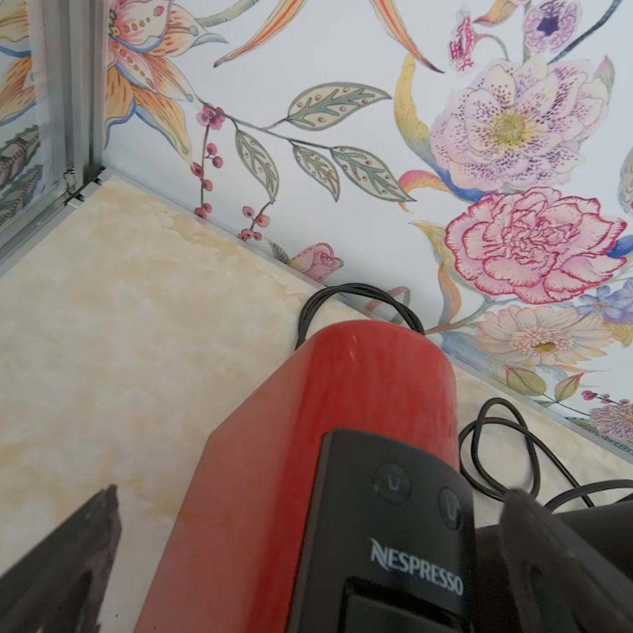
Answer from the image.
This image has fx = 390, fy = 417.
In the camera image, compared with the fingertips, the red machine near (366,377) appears higher.
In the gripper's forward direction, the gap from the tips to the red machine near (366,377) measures 6cm.
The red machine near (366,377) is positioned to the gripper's right.
